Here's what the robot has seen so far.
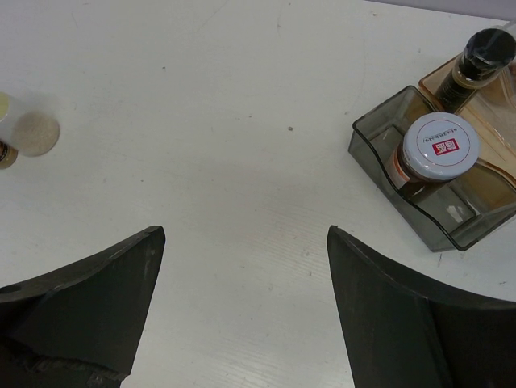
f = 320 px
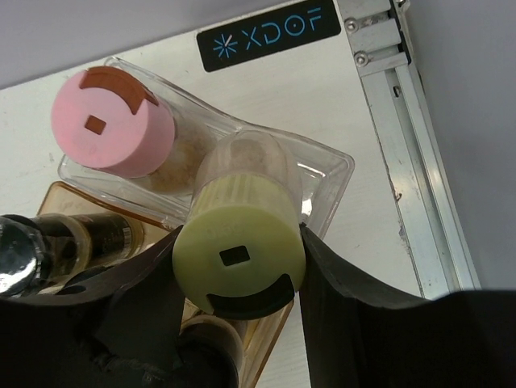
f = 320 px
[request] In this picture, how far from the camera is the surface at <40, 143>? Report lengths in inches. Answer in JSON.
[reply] {"value_in": 10.2}
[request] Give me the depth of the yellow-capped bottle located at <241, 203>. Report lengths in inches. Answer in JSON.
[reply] {"value_in": 4.1}
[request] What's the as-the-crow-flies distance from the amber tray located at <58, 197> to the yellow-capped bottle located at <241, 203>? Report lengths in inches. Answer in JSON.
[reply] {"value_in": 5.7}
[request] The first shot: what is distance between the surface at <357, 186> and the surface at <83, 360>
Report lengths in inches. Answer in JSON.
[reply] {"value_in": 13.3}
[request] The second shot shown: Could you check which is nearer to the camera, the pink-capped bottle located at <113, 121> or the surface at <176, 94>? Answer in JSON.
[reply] {"value": "pink-capped bottle located at <113, 121>"}
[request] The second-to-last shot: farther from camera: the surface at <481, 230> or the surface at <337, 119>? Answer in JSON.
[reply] {"value": "surface at <337, 119>"}
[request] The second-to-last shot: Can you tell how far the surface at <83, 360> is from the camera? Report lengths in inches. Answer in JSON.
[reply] {"value_in": 3.3}
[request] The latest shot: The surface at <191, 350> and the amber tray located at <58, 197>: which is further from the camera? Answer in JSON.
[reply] {"value": "amber tray located at <58, 197>"}
